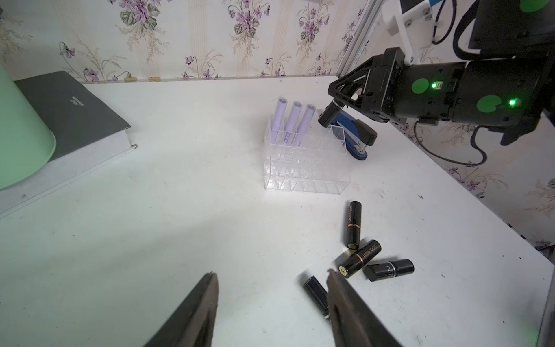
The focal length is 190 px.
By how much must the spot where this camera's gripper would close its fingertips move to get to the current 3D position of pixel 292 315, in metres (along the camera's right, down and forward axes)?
(0.021, 0.110, 0.135)

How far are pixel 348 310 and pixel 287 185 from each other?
276 millimetres

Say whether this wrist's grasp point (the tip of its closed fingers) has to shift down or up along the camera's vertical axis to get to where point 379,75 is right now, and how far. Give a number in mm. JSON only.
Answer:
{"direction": "up", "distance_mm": 153}

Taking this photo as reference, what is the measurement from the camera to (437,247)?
35.1 centimetres

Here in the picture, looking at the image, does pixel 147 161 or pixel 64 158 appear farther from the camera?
pixel 147 161

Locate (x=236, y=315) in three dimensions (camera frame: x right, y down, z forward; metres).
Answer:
(-0.042, 0.151, 0.217)

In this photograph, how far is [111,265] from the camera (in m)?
0.21

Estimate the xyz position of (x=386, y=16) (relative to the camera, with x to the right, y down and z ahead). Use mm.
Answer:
(143, -184, 247)

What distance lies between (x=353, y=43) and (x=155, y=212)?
0.81 metres

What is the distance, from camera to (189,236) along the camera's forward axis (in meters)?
0.25

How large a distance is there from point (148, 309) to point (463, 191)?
2.187 ft

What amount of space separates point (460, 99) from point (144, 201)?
0.38 metres

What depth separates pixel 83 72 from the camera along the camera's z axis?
1.288ft

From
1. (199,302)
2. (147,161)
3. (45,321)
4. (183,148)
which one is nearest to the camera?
(199,302)

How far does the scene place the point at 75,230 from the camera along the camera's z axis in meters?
0.23

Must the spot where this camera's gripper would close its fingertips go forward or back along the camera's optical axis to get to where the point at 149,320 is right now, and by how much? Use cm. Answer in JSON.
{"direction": "forward", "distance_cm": 10.1}

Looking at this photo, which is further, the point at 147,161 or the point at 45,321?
the point at 147,161

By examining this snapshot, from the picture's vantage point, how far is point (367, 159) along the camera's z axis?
458 mm

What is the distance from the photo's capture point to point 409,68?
22.4cm

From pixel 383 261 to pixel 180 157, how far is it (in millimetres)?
364

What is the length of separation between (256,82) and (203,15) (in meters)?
0.18

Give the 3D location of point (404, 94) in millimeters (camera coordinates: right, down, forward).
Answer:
(150, -83, 224)

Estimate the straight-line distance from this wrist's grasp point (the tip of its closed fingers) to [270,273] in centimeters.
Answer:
17.3

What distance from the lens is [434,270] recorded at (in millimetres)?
320

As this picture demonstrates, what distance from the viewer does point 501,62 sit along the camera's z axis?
17.2cm

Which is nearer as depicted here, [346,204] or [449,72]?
[449,72]

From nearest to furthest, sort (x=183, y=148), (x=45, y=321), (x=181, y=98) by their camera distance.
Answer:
1. (x=45, y=321)
2. (x=183, y=148)
3. (x=181, y=98)
